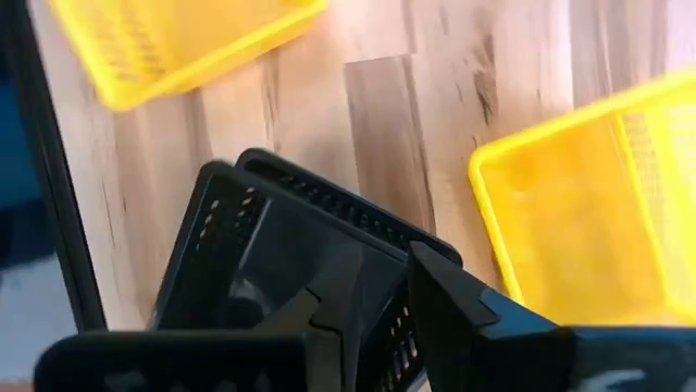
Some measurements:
How far is the basket at column 583, row 181 laterally from where the fingertips are?
12.8 centimetres to the right
If the gripper moves 6.3 centimetres in the direction it points, is it still short of the basket at column 583, row 181, or not? Reply YES or NO.
YES
